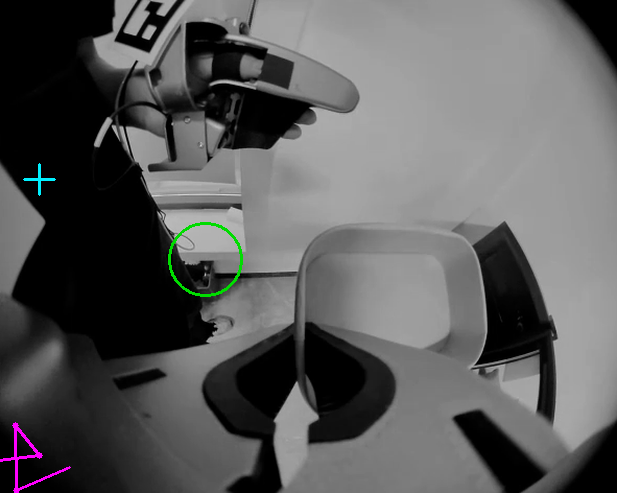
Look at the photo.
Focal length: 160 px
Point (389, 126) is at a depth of 35.1 centimetres.
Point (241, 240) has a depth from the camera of 78.1 centimetres.
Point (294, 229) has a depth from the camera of 68.5 centimetres.
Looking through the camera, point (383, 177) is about 49.7 centimetres away.
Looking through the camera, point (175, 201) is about 73.7 centimetres away.
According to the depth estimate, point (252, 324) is 91.8 centimetres from the camera.
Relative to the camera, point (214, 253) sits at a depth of 70.9 centimetres.
